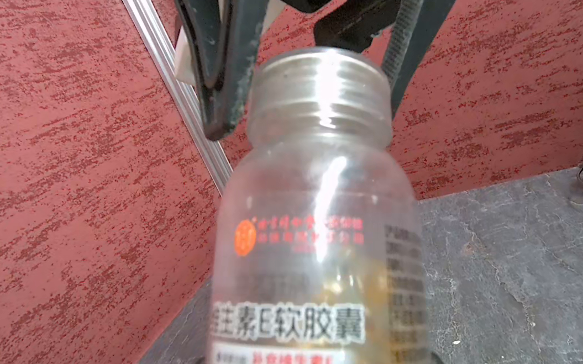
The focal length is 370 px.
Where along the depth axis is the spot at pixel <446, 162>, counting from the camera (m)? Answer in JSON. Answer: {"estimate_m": 0.608}
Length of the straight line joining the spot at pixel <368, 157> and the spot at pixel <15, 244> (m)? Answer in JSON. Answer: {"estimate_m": 0.536}
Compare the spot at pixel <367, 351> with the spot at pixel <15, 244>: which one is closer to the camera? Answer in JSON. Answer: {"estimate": "spot at pixel <367, 351>"}
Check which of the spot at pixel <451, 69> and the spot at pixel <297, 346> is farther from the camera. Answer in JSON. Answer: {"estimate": "spot at pixel <451, 69>"}
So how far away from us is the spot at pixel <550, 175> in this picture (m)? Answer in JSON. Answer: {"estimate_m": 0.482}
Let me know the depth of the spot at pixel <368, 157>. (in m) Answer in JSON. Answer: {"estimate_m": 0.081}
